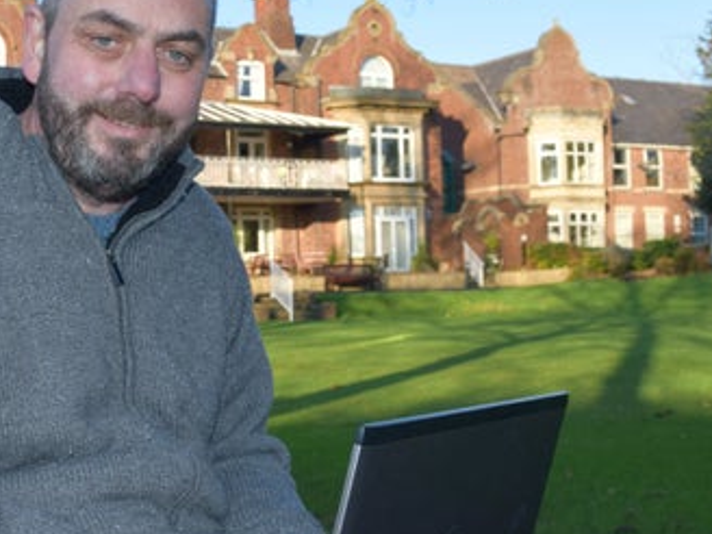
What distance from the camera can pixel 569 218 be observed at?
48.1 meters

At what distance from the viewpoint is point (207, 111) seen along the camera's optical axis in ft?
121

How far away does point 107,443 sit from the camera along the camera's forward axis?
225 centimetres

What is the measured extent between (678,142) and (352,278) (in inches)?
924

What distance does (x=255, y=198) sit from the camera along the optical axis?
38.9 m

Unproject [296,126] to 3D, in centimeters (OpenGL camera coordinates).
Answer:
(-201, 468, -3924)

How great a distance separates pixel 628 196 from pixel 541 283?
16.7 meters

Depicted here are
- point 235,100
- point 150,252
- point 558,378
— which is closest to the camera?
point 150,252

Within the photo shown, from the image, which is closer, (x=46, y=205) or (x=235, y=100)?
(x=46, y=205)

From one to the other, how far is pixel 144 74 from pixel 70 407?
2.25 ft

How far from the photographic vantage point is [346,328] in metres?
22.3

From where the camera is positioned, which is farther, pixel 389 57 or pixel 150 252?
pixel 389 57

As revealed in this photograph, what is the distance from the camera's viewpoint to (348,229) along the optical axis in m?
42.8

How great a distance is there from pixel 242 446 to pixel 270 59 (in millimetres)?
40629

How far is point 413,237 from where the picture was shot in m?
43.8

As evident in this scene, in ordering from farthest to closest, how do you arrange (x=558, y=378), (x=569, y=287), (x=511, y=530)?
(x=569, y=287)
(x=558, y=378)
(x=511, y=530)

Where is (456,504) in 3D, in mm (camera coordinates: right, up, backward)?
(152, -363, -1807)

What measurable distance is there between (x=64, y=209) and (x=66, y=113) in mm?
202

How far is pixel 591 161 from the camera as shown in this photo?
159 feet

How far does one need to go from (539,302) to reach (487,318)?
5139 millimetres

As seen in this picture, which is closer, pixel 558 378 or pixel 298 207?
pixel 558 378

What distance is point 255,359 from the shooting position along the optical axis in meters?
2.76

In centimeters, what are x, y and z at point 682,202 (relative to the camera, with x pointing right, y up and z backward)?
(1491, 293, -5565)
